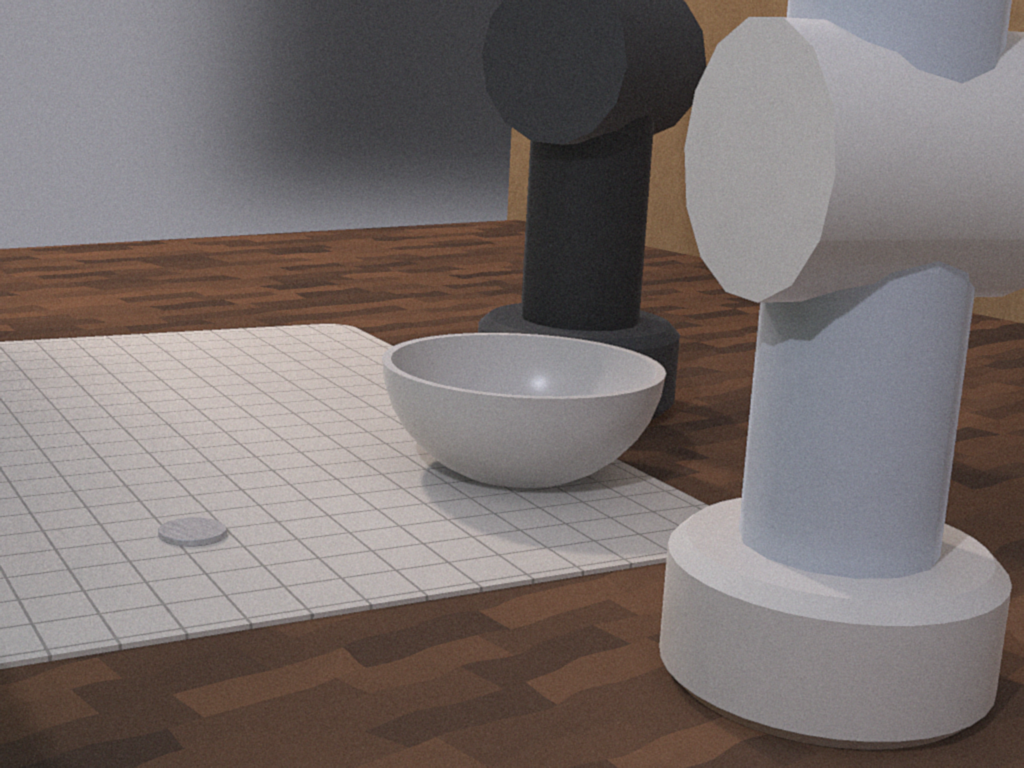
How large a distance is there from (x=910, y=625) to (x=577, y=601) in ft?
0.355

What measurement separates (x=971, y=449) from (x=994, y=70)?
28.7 centimetres

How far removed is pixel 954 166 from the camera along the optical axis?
0.971ft

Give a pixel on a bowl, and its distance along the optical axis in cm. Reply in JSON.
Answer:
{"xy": [521, 423], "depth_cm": 45.2}

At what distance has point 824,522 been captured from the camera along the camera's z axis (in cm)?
32.3

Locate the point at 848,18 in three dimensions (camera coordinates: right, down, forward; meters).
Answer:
(0.070, -0.076, 0.300)

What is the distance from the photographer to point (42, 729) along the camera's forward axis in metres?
0.309

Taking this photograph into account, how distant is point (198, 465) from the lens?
1.604 ft

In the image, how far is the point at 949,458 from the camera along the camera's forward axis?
33.1 centimetres

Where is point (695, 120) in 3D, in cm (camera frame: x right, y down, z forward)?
(4.2, -6.1, 33.5)

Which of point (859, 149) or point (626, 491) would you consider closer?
point (859, 149)

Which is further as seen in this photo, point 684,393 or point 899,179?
point 684,393

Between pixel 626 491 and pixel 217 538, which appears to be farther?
pixel 626 491

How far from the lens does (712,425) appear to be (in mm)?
580

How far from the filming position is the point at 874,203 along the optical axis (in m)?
0.292

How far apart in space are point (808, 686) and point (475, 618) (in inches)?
3.87

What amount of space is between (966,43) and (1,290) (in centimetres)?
59.7

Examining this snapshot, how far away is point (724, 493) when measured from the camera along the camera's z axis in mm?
494
